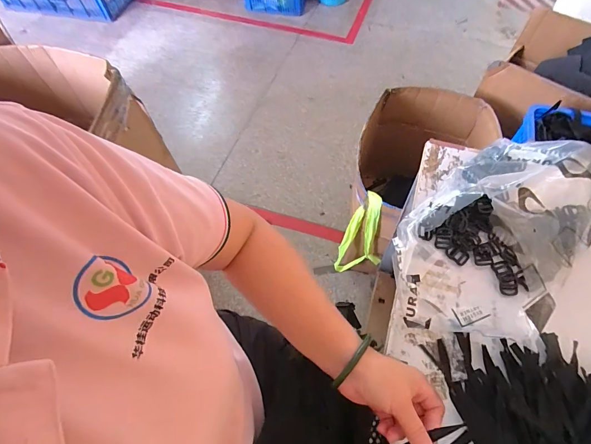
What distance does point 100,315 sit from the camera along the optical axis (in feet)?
0.675

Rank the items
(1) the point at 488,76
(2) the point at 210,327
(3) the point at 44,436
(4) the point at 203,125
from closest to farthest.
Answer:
(3) the point at 44,436, (2) the point at 210,327, (1) the point at 488,76, (4) the point at 203,125

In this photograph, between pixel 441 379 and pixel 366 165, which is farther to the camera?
pixel 366 165

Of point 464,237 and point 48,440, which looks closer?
point 48,440

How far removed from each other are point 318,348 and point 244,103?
1623mm

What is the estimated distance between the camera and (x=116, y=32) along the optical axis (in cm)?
209.7

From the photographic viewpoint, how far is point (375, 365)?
33.2 cm

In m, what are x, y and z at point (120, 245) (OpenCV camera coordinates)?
(-0.112, 0.015, 0.218)

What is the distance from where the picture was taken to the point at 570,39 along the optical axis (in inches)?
42.21

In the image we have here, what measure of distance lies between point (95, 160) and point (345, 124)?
5.103ft

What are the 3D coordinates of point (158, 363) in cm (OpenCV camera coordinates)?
(-9.5, 10.0, 23.3)

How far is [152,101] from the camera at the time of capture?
174.9 cm

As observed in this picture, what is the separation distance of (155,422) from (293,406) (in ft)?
0.776

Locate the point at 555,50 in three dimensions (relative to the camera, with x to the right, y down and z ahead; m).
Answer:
(0.957, -0.630, 1.118)

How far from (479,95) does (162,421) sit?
4.032 ft

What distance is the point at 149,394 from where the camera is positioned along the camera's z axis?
0.742ft

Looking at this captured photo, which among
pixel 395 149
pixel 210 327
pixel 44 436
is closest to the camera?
pixel 44 436

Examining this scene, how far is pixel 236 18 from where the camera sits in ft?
6.889

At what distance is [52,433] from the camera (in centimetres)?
15.4

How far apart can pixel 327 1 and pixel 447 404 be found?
2.648 metres

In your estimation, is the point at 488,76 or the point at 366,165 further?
the point at 366,165

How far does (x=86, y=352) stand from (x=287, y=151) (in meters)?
1.454

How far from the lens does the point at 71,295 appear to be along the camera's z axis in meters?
0.191
